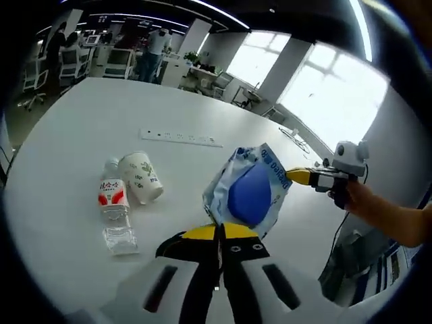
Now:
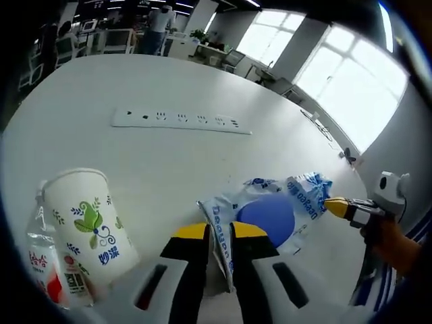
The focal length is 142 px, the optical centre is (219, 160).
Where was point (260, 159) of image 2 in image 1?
[227, 161]
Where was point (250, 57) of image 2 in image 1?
[239, 78]
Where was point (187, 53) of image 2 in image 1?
[181, 74]
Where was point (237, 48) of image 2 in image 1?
[227, 70]
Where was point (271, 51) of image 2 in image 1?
[257, 72]
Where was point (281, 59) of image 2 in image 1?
[267, 79]
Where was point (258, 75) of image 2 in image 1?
[245, 96]
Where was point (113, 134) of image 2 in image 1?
[142, 143]
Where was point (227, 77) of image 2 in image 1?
[212, 104]
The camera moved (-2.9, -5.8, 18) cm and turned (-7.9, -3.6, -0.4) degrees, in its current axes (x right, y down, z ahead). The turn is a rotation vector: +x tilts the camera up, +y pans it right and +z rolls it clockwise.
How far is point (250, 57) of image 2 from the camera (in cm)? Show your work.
Same point in image 1: (239, 78)
Lens distortion: too large to triangulate
Depth by eye ≈ 289.7 cm
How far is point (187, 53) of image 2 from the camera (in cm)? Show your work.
Same point in image 1: (181, 74)
Lens distortion: too large to triangulate
Depth by eye ≈ 213.7 cm
